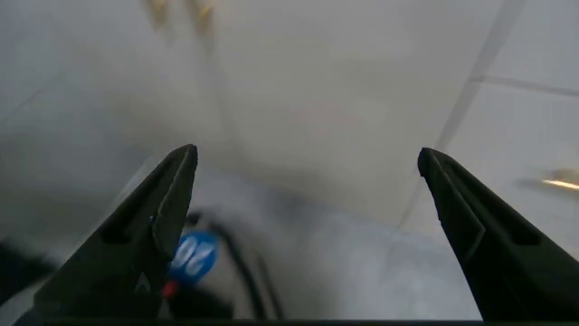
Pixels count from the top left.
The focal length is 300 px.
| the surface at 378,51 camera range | 33 centimeters |
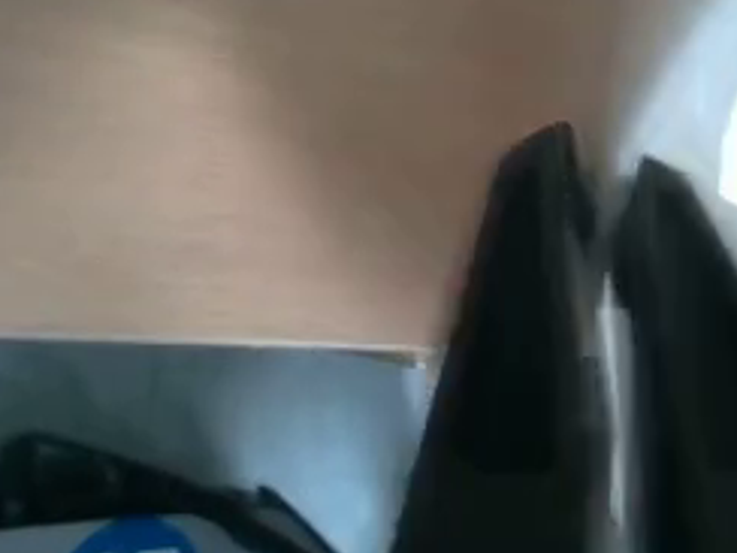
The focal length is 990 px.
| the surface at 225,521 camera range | 71 centimeters |
